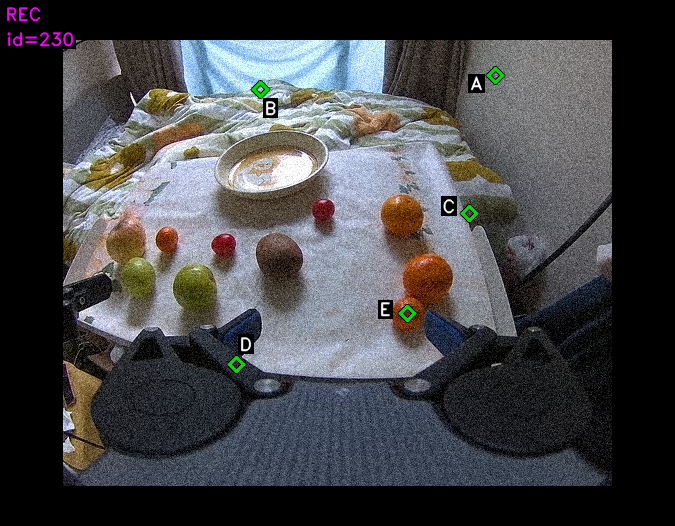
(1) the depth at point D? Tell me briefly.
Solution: I'd estimate 6.5 centimeters.
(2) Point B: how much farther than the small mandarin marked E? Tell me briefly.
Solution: I'd say 86.2 centimeters.
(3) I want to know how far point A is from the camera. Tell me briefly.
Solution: I'd say 74.8 centimeters.
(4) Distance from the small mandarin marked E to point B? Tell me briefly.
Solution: Straight line: 135.0 centimeters.
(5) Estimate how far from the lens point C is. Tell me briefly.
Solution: I'd say 57.1 centimeters.
